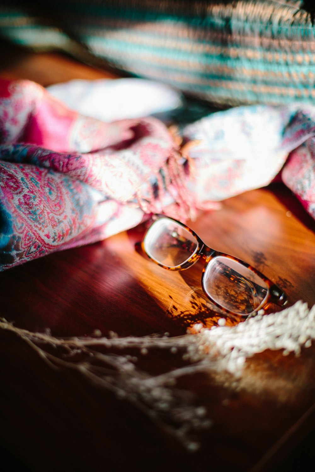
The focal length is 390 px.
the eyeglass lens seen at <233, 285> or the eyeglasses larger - The eyeglasses
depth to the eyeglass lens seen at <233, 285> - 31.9 centimetres
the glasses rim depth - 33.3 centimetres
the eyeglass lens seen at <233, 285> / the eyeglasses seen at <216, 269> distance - 2.0 centimetres
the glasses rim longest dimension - 12.8 centimetres
